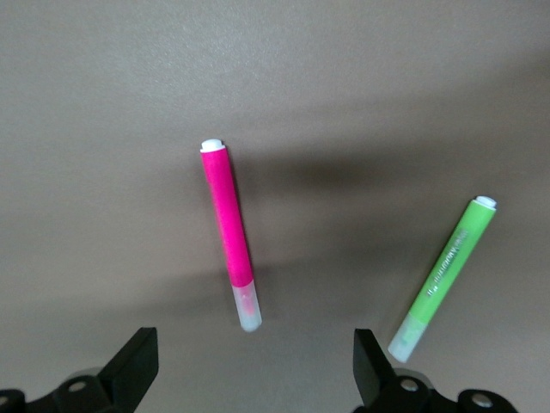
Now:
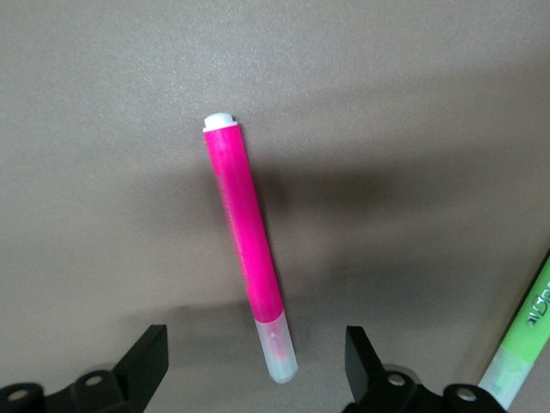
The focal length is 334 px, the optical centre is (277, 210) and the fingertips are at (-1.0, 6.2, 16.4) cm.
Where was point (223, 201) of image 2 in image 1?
[213, 200]
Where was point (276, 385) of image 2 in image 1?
[245, 333]
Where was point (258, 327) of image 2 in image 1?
[233, 289]
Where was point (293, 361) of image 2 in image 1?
[258, 317]
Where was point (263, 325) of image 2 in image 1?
[237, 289]
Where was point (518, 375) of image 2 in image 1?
[417, 332]
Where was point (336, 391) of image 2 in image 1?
[290, 341]
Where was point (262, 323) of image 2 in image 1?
[236, 287]
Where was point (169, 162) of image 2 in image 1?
[166, 156]
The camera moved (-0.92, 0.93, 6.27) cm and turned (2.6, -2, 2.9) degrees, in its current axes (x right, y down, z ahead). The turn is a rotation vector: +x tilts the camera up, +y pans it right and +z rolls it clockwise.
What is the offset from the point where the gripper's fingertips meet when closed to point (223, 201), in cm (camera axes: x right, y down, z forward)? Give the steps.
Same point in image 1: (213, 200)
Lens distortion: small
Without the rotation = (213, 200) rotated by (-2.6, 2, -2.9) degrees = (225, 218)
Parallax in y = 218 - 201 = 17 px
Pixels from centre = 218 - 210 = 8 px
Depth = (focal length * move down - pixels from centre * move ahead) / parallax = (334 * 0.93 - 8 * 6.27) / 17 = (310.62 - 50.16) / 17 = 260.46 / 17 = 15.3 cm
Right of the camera = (x - centre x) * depth / focal length = (223 - 277) * 15.3 / 334 = -2.5 cm
Down from the camera = (y - centre y) * depth / focal length = (201 - 210) * 15.3 / 334 = -0.4 cm
Offset = (right, down, depth) - fingertips = (-2.5, -0.4, 15.3) - (-1.0, 6.2, 16.4) = (-1.5, -6.6, -1.1) cm
Would closing now pinch that exact spot? no
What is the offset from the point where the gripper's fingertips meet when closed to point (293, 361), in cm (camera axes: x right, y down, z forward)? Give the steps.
Same point in image 1: (258, 317)
Lens distortion: small
Without the rotation = (258, 317) rotated by (-2.6, 2, -2.9) degrees = (275, 334)
Parallax in y = 334 - 361 = -27 px
Pixels from centre = 334 - 210 = 124 px
Depth = (focal length * move down - pixels from centre * move ahead) / parallax = (334 * 0.93 - 124 * 6.27) / (-27) = (310.62 - 777.48) / (-27) = -466.86 / (-27) = 17.3 cm
Right of the camera = (x - centre x) * depth / focal length = (293 - 277) * 17.3 / 334 = 0.8 cm
Down from the camera = (y - centre y) * depth / focal length = (361 - 210) * 17.3 / 334 = 7.8 cm
Offset = (right, down, depth) - fingertips = (0.8, 7.8, 17.3) - (-1.0, 6.2, 16.4) = (1.8, 1.6, 0.9) cm
Would closing now pinch that exact spot? maybe
